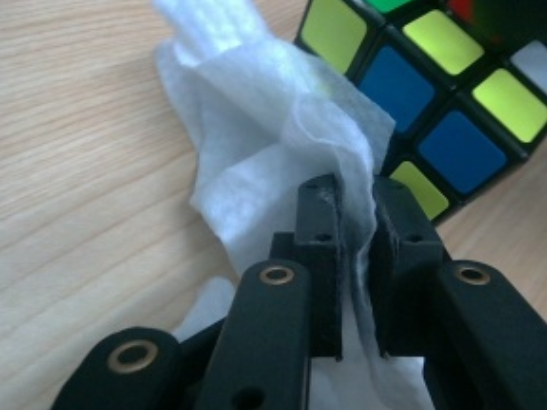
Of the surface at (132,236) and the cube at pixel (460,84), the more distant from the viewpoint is the surface at (132,236).
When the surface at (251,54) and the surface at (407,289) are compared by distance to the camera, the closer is the surface at (407,289).
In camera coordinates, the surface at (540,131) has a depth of 8.1 centimetres.
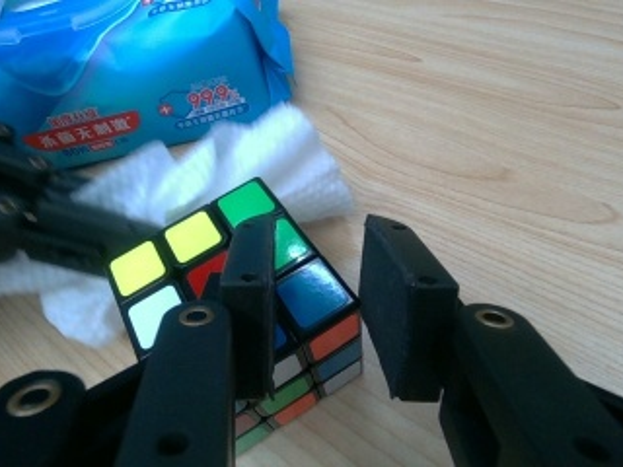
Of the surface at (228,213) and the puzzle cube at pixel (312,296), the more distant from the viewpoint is the surface at (228,213).
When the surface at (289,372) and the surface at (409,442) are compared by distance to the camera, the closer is the surface at (289,372).
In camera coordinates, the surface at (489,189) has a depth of 19.1 centimetres.
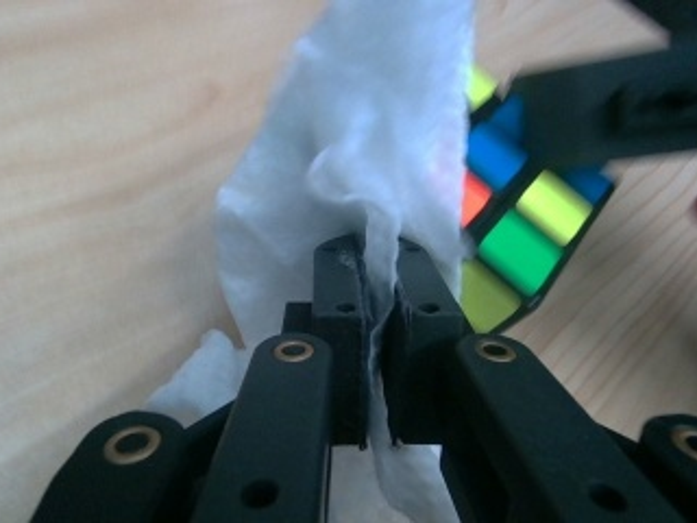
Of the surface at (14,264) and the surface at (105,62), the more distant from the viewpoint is the surface at (105,62).
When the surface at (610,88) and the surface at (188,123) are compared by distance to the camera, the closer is the surface at (610,88).
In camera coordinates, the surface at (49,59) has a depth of 16.0 centimetres.
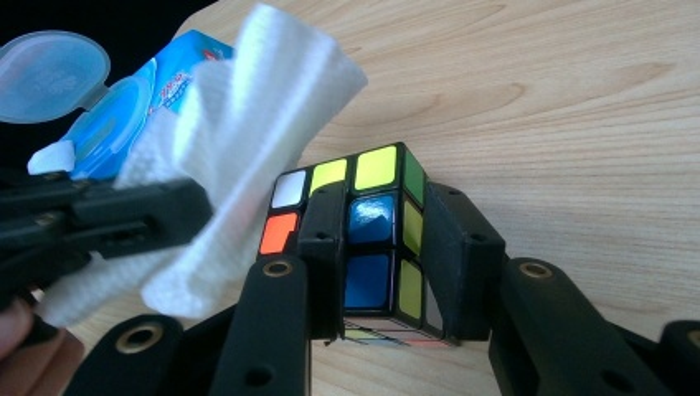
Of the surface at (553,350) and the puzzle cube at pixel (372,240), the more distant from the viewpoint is the puzzle cube at pixel (372,240).
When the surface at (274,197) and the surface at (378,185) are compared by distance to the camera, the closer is the surface at (378,185).
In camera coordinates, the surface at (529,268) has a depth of 7.2 centimetres.
